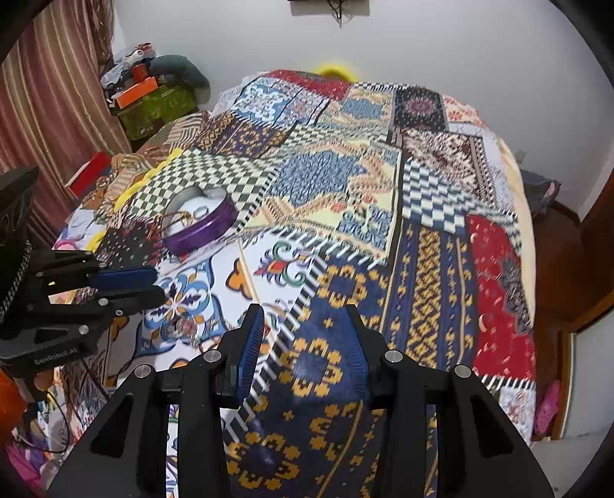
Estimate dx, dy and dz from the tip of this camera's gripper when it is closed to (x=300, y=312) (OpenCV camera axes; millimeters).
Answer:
(0, 8, 45)

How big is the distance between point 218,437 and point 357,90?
0.790 meters

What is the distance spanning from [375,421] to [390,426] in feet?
0.297

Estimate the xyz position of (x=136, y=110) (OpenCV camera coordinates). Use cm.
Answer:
(-107.4, -94.0, 107.1)

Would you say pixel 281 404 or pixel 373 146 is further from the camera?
pixel 373 146

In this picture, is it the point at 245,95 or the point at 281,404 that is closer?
the point at 281,404

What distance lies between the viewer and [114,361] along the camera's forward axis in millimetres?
137

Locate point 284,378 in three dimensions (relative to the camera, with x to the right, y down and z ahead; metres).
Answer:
(-0.010, 0.082, 0.139)

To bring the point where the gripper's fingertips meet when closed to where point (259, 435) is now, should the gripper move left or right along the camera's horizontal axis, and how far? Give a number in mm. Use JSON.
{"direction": "left", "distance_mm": 25}

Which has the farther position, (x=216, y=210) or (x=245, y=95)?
(x=245, y=95)

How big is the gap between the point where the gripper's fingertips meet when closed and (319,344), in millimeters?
40

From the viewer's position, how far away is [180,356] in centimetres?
15.2

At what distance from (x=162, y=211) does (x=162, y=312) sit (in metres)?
0.217

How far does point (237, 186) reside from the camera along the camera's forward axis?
324mm

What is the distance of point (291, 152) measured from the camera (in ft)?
1.299

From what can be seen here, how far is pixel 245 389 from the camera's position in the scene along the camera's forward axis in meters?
0.067

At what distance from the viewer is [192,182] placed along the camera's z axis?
1.160 ft

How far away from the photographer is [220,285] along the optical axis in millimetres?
194

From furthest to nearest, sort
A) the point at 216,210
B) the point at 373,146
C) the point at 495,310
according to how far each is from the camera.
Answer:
1. the point at 373,146
2. the point at 216,210
3. the point at 495,310

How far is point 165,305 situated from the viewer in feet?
0.612

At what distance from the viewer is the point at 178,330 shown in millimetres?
169

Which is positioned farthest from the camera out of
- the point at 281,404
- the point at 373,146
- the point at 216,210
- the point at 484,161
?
the point at 484,161

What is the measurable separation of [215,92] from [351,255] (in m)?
1.743

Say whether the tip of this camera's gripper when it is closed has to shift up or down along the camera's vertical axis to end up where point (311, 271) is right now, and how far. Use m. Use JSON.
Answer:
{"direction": "up", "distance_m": 0.021}

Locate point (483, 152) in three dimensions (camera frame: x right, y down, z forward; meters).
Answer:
(0.411, -0.226, 0.374)

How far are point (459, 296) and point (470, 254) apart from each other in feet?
0.205

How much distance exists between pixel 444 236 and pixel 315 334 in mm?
182
